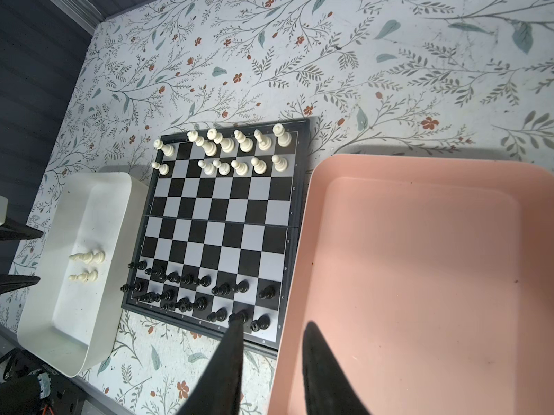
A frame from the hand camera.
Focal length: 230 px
Question: How far away from the viewer does point (469, 146) sit?
Answer: Estimated at 9.0 inches.

Question: Farther one, point (431, 230) or point (214, 358)?
Answer: point (431, 230)

Question: Estimate the real-world distance between point (404, 74) and the pink tray seen at (438, 269).
Answer: I get 8.0 inches.

Question: What's the camera's distance to the pink tray seen at (438, 269)?
Answer: Looks like 8.4 inches.

Question: From where the camera stands, is point (143, 260) or point (404, 74) closer?
Answer: Point (404, 74) is closer to the camera.

Question: How far off is point (90, 46) from whoever took this picture?
Answer: I'd say 23.4 inches.

Question: What's the distance from my viewpoint to point (30, 164)?
Answer: Roughly 21.9 inches.

